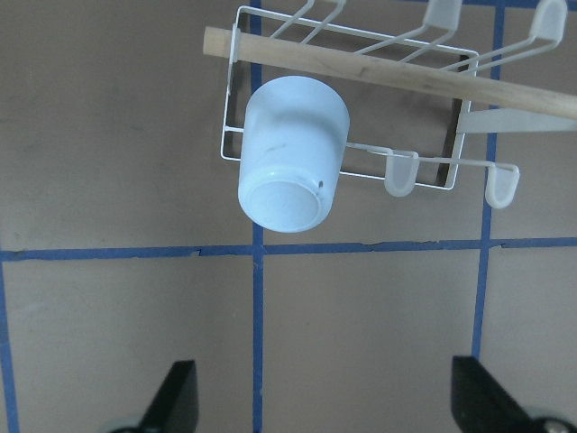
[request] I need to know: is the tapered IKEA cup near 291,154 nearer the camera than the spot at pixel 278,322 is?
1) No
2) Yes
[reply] 2
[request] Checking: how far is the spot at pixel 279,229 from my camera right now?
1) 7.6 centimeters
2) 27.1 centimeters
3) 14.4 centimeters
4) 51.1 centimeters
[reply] 2
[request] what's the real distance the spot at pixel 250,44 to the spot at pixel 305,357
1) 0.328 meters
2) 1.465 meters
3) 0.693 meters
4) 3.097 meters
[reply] 1
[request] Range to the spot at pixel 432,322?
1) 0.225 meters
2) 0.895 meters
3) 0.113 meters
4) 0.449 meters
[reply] 4
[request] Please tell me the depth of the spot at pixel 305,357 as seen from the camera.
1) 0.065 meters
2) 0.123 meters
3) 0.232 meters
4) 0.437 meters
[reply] 4
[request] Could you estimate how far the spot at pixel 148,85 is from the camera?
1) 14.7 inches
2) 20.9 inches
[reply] 1
